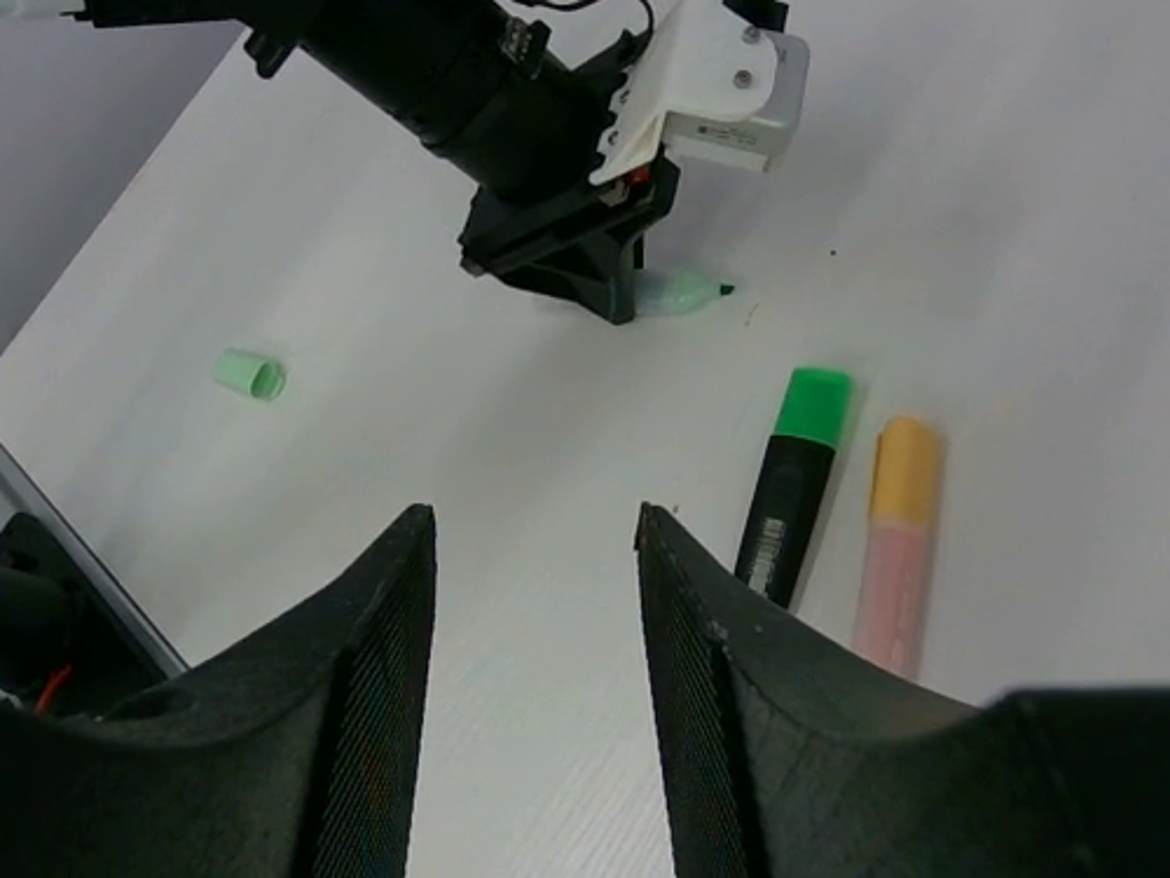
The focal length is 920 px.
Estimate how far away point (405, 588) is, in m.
0.113
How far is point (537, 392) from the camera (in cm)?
45.8
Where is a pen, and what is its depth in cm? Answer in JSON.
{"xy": [813, 420], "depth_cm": 37.1}
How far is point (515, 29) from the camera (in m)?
0.325
